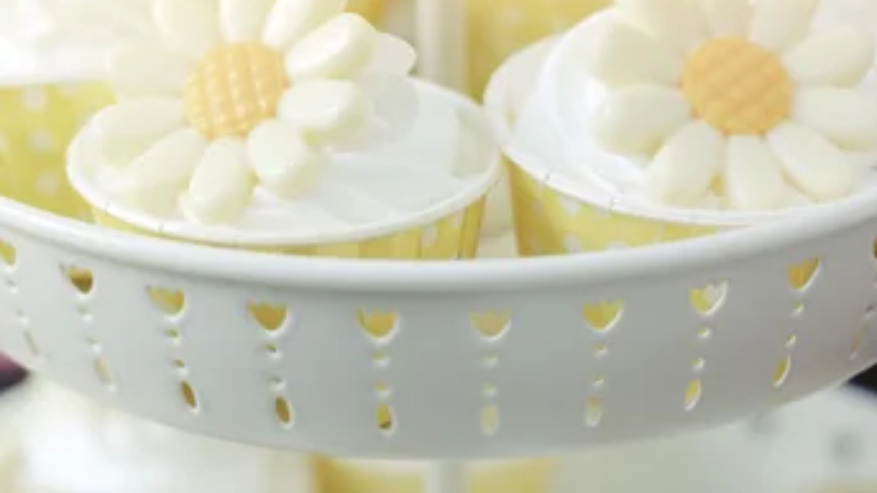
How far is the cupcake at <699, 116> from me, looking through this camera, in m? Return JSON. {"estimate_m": 0.419}
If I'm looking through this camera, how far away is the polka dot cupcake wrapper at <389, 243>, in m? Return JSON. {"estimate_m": 0.408}
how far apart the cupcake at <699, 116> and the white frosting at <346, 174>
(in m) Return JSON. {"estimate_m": 0.056}
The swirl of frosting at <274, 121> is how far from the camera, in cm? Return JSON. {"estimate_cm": 42.0}
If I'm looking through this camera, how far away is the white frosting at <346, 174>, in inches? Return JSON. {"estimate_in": 16.4}
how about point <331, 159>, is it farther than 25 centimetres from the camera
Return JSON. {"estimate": true}
